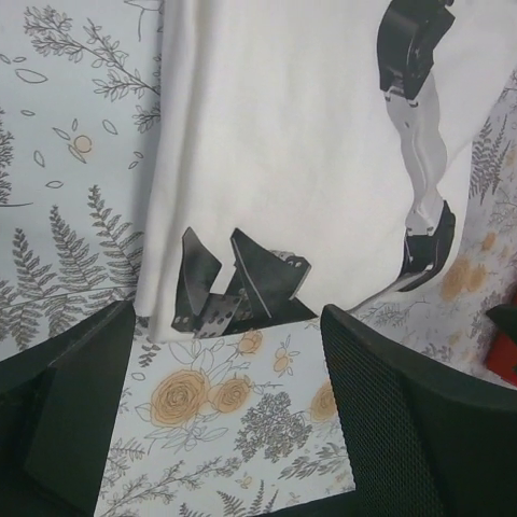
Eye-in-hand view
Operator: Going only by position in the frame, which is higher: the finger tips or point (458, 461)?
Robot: The finger tips.
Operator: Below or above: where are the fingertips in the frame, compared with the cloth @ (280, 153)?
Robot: Below.
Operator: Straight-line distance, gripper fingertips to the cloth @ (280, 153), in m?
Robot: 0.103 m.
